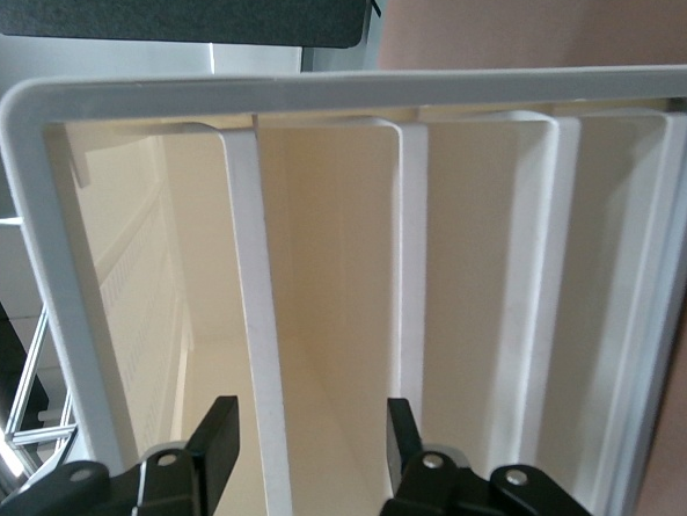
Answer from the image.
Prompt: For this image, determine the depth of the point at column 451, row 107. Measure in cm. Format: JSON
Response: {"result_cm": 17.9}

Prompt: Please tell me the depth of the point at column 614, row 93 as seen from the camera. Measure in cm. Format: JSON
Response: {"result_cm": 18.9}

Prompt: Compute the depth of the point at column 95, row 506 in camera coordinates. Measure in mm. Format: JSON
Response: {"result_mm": 102}

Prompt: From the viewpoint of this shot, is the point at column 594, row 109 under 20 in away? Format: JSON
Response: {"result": true}

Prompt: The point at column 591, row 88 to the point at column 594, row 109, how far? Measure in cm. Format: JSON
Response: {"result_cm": 1.7}

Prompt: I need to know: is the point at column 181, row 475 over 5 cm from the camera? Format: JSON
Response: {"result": true}

